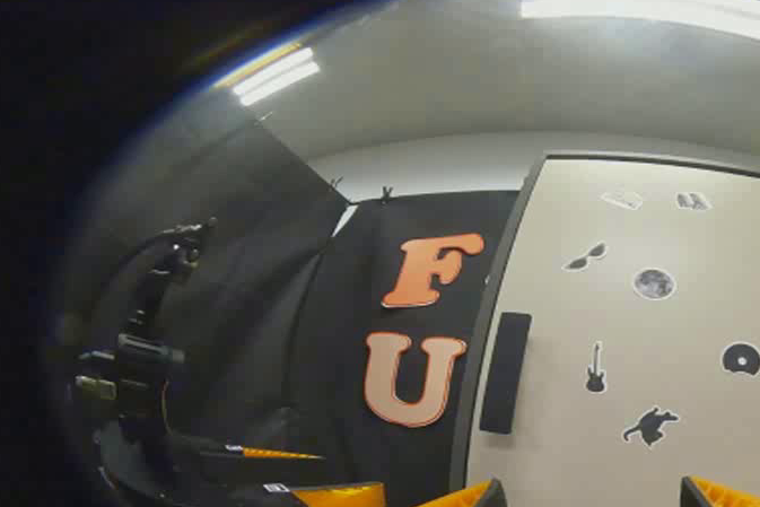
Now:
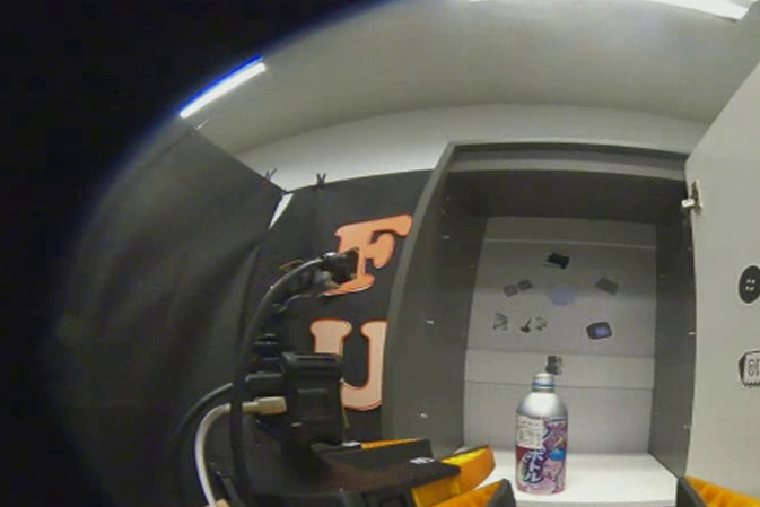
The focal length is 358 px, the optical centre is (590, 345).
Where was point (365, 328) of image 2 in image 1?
[426, 343]
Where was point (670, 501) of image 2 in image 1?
out of view
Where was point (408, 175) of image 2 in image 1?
[479, 194]
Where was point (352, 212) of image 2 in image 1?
[419, 228]
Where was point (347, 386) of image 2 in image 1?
[394, 400]
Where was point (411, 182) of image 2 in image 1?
[482, 201]
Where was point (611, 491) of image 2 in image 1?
out of view
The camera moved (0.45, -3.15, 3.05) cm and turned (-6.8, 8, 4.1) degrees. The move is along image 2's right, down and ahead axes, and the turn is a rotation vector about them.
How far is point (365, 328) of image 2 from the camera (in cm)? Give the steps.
In image 1: (426, 343)
Lens distortion: too large to triangulate
Estimated depth ≈ 80.5 cm
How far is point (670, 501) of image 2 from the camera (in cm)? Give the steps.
In image 1: out of view, so can't triangulate
Estimated depth ≈ 40.9 cm
